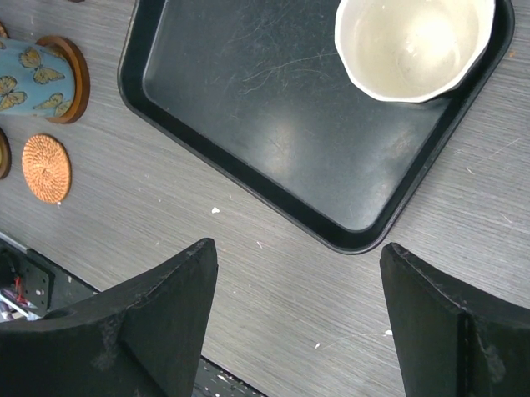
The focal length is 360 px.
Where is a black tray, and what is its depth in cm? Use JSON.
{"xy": [234, 79], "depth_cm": 36.9}
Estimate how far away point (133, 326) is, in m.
0.08
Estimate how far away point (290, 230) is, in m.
0.38
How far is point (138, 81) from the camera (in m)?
0.41
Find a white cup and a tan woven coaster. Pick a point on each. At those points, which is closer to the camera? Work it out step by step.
White cup: pixel (409, 42), depth ≈ 28.6 cm
Tan woven coaster: pixel (45, 158), depth ≈ 50.5 cm
Compare the depths: 28.6 < 50.5
Answer: white cup
